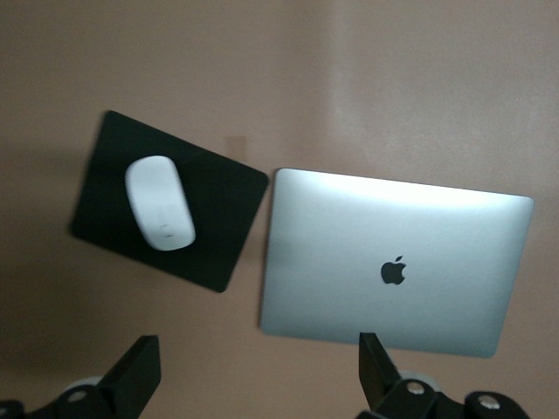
camera to point (505, 148) distance pls
Give it in m.

0.388 meters

camera to point (18, 212) distance pls
Give it in m.

0.410 meters

camera to point (203, 249) distance pls
Give it in m.

0.414 meters

camera to point (178, 19) distance pls
Give it in m.

0.366 meters

camera to point (161, 223) distance pls
Give it in m.

0.391 meters

camera to point (113, 78) distance pls
Give it in m.

0.379 meters

What's the distance to point (486, 26) from the camera position in m?

0.364 meters

Please estimate how far point (505, 148) lies from point (203, 249). Give it in m.

0.374 meters

